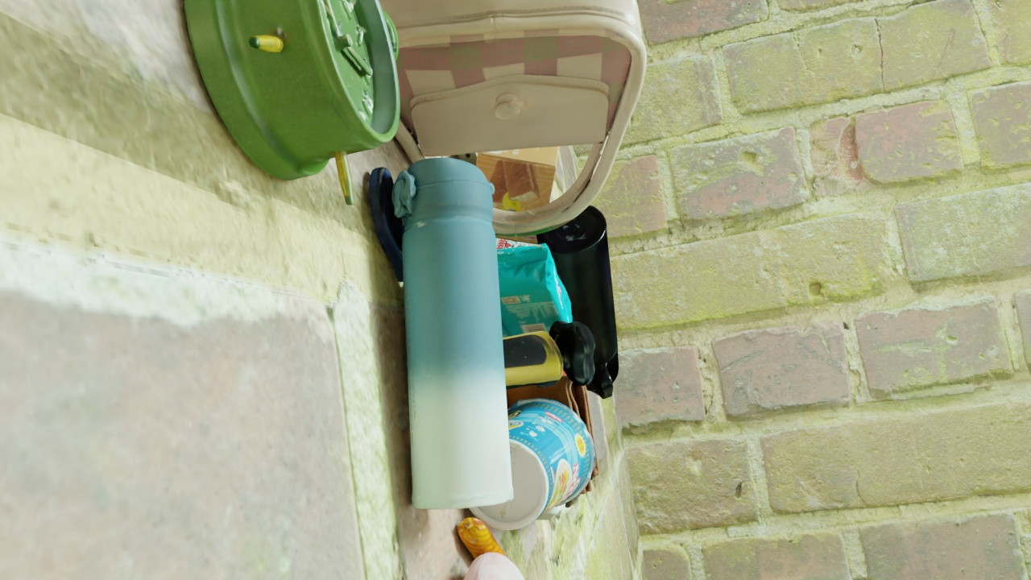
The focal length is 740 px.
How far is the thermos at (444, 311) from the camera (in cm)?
47.5
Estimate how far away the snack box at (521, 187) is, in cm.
75.6
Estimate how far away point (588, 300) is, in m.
0.746
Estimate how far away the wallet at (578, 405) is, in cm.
71.1
